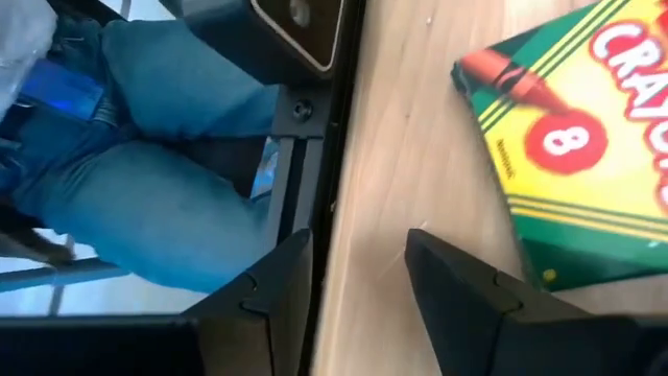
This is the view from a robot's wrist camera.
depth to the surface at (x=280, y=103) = 12.8 centimeters
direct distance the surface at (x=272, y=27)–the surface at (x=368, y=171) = 5.5 centimeters
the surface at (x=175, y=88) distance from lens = 49.2 centimeters
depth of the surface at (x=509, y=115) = 9.1 centimeters
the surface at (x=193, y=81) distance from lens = 48.3 centimeters
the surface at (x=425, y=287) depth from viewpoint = 9.2 centimeters
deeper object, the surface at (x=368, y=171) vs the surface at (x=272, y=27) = the surface at (x=368, y=171)
